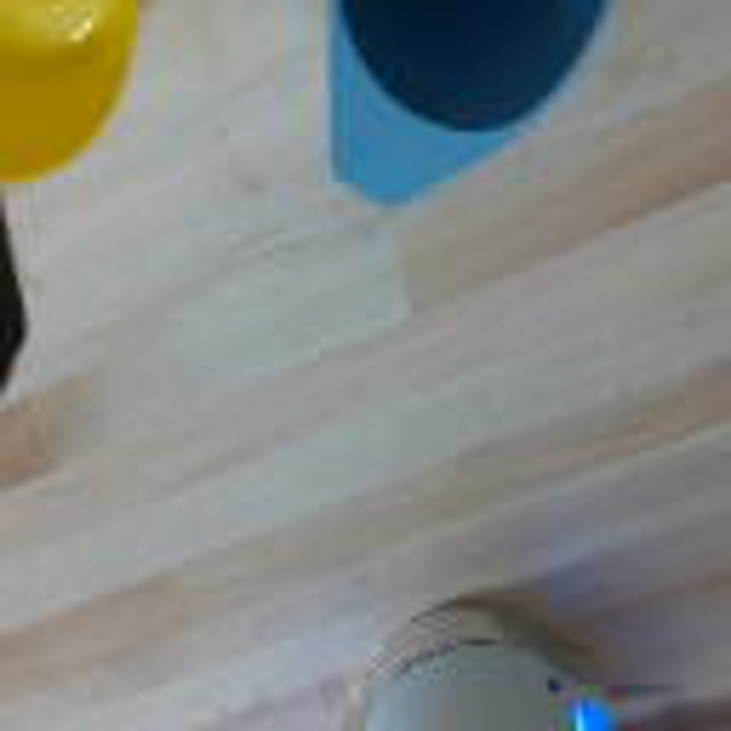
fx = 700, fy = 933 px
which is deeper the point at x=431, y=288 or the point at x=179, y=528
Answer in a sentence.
Out of the point at x=431, y=288 and the point at x=179, y=528, the one further from the camera is the point at x=179, y=528.
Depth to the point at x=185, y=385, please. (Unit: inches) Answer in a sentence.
The point at x=185, y=385 is at a depth of 13.8 in.
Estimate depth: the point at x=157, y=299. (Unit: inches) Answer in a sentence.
The point at x=157, y=299 sits 13.1 in from the camera.
